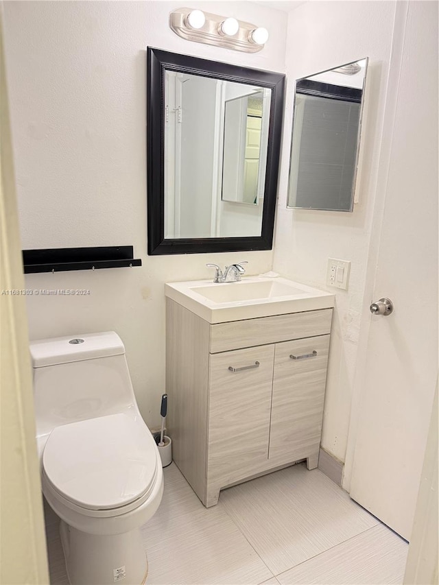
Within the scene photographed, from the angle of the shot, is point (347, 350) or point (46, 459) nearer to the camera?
point (46, 459)

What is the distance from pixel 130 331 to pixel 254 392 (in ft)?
2.15

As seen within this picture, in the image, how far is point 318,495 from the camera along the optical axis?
6.32 ft

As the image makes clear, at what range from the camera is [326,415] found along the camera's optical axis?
204 cm

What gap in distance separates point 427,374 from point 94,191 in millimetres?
1509

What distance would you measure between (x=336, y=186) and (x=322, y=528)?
1.44 meters

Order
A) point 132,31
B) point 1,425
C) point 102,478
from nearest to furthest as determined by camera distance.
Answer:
1. point 1,425
2. point 102,478
3. point 132,31

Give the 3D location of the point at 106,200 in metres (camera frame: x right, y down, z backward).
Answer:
(-0.49, -0.40, -1.84)

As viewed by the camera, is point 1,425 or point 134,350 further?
point 134,350

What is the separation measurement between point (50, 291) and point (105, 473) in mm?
817

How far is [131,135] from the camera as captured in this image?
1829 millimetres

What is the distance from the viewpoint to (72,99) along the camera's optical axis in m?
1.68

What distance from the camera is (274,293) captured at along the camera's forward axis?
85.2 inches

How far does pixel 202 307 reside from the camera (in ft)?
5.56

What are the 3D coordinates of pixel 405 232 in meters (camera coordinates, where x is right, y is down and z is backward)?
(0.68, -0.22, -1.55)

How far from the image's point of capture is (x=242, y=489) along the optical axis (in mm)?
1957

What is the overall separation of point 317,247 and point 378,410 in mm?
776

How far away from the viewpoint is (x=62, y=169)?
5.65ft

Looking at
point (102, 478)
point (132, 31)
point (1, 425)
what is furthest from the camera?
point (132, 31)

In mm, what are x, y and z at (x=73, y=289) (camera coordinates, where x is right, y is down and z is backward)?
(-640, -15, -1851)

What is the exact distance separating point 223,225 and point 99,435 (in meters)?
1.13

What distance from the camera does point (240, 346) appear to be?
174 centimetres

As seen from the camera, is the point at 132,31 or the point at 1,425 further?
the point at 132,31
